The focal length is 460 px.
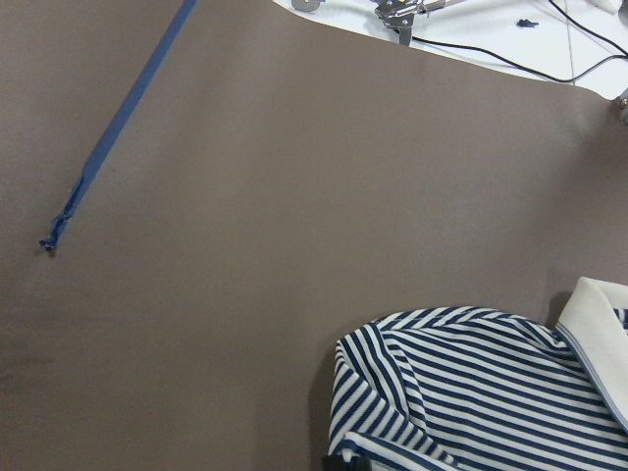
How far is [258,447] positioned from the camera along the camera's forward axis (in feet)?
0.741

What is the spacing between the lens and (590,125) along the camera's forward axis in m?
0.370

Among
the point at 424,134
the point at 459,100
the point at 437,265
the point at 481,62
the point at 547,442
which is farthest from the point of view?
the point at 481,62

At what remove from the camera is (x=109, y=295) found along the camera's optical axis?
252mm

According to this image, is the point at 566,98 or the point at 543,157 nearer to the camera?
the point at 543,157

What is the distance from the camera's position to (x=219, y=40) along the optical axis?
1.173 feet

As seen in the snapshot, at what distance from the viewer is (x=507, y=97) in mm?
372

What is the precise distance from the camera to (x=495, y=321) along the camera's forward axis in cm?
26.7

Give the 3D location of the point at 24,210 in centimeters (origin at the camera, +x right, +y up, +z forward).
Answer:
(-17.1, 1.6, 26.9)

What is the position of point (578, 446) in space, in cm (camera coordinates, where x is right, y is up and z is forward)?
(14.0, -11.1, 24.1)

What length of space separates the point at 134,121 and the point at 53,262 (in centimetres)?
11.1

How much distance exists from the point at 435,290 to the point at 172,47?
0.263m

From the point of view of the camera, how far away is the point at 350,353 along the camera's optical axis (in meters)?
0.246

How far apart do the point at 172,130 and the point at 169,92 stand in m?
0.034

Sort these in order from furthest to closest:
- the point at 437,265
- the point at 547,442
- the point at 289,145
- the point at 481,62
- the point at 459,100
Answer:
1. the point at 481,62
2. the point at 459,100
3. the point at 289,145
4. the point at 437,265
5. the point at 547,442

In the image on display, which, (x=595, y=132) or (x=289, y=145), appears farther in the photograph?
(x=595, y=132)

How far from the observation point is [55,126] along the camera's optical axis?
0.984ft

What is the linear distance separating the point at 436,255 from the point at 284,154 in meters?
0.122

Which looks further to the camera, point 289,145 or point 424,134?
point 424,134

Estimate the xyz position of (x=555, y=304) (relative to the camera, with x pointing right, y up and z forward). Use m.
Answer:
(0.153, -0.042, 0.290)

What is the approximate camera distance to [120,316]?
24.8 centimetres

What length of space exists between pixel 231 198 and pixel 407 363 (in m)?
0.147

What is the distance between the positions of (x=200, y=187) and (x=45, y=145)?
0.338ft
